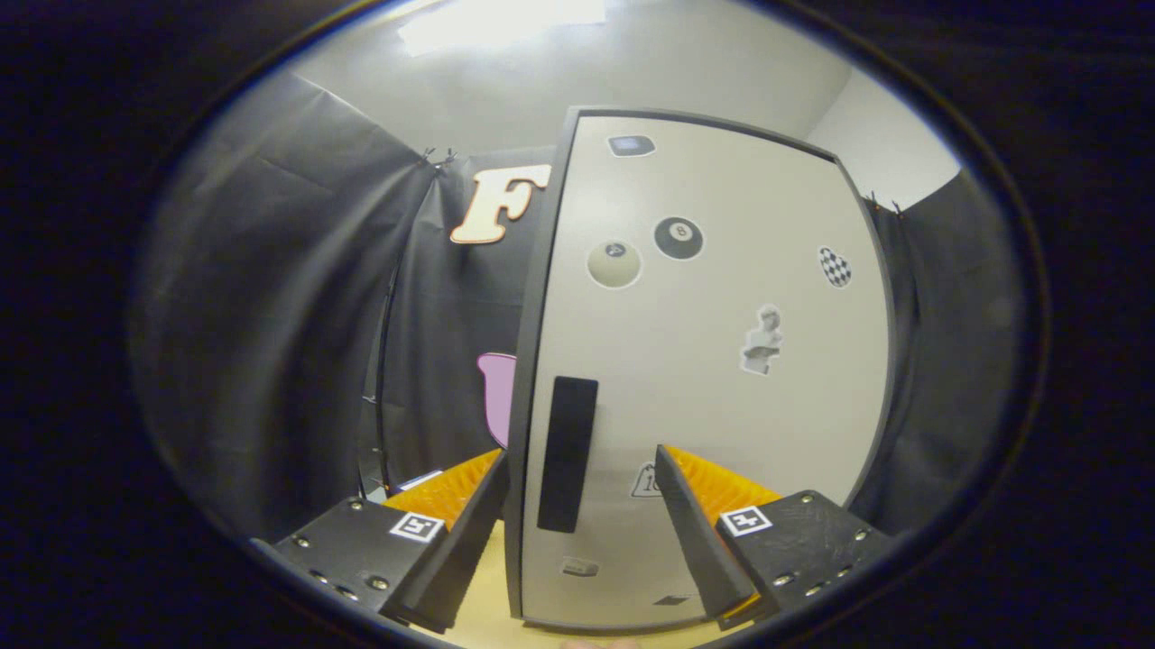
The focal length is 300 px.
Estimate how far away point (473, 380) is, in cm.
66.8
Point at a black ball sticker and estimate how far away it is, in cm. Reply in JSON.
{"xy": [678, 237], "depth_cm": 21.6}
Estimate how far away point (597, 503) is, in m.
0.20
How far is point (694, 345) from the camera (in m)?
0.20
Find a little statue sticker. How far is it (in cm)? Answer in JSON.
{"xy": [762, 340], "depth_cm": 19.9}
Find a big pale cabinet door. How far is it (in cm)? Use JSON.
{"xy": [721, 361], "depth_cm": 20.1}
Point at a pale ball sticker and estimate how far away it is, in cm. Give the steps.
Position in the image: (614, 265)
Edges: (586, 264), (640, 264)
Size in the image = 640 - 586 = 54 px
Actual size: about 4.1 cm
Distance = focal length * actual size / size in the image = 300 * 4.1 / 54 = 22.8 cm
